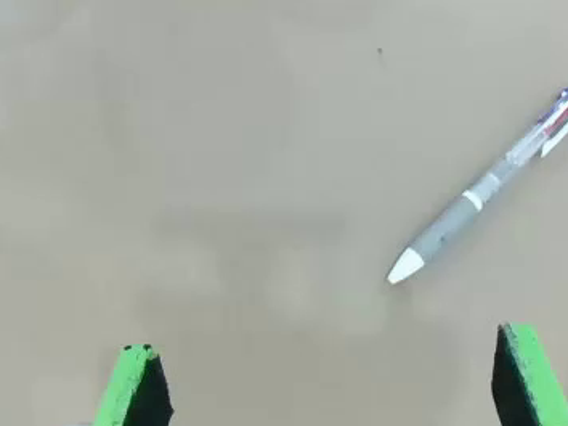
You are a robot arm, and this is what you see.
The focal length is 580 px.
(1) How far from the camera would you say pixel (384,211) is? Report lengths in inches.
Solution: 9.9in.
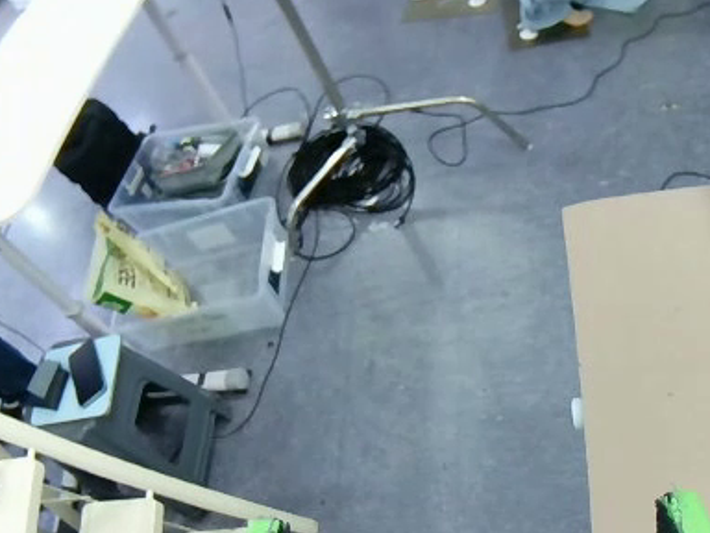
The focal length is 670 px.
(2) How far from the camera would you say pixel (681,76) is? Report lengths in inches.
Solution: 72.5in.
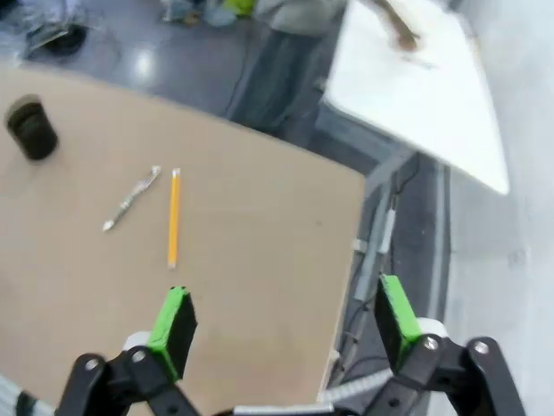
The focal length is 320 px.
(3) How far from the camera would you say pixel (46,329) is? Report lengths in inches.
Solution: 14.9in.
